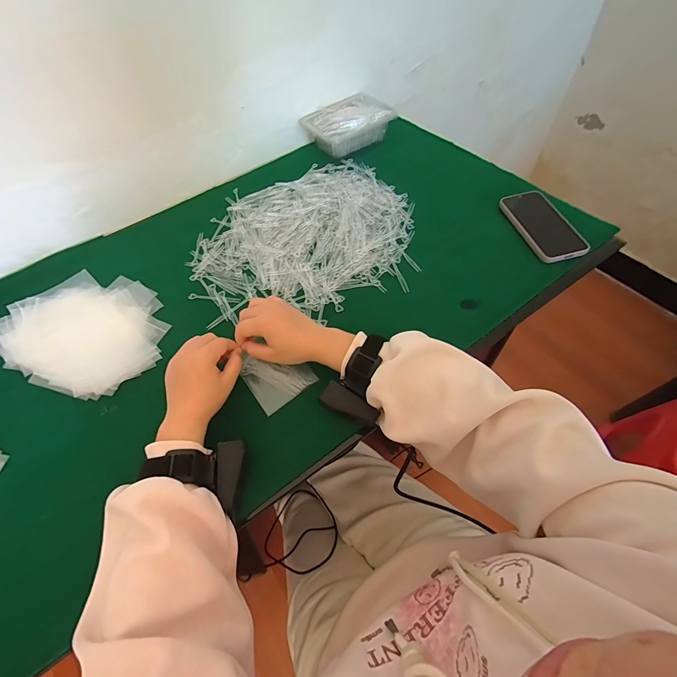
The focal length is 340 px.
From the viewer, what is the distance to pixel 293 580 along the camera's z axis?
1.883 ft

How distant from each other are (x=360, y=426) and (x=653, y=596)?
0.269 m

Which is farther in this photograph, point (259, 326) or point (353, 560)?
point (353, 560)

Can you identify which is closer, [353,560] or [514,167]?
[353,560]

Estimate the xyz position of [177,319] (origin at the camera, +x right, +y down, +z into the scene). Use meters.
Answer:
(-0.253, -0.030, 0.534)

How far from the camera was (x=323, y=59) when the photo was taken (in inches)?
27.66

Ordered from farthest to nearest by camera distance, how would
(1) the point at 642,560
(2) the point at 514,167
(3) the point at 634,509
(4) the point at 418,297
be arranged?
1. (2) the point at 514,167
2. (4) the point at 418,297
3. (3) the point at 634,509
4. (1) the point at 642,560

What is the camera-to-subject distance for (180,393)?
0.393 meters

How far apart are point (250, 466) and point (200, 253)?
391 millimetres

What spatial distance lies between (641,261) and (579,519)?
1.527 meters

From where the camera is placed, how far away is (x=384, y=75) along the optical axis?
0.773m

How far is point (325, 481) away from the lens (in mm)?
636

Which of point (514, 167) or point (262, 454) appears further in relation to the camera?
point (514, 167)

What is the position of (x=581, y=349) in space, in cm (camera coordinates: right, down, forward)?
(102.3, 4.8, 143.2)

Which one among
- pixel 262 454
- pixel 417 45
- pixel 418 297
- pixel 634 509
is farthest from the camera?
pixel 417 45

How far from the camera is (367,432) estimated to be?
1.355 feet

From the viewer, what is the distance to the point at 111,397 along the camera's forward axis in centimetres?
46.5

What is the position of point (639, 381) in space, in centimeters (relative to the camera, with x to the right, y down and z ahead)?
(114.5, 16.2, 129.6)

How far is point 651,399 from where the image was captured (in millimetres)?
925

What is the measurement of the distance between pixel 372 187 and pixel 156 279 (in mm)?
428

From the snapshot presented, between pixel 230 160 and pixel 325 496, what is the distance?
0.711m

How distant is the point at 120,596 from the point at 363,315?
15.90 inches

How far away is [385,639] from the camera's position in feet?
0.947
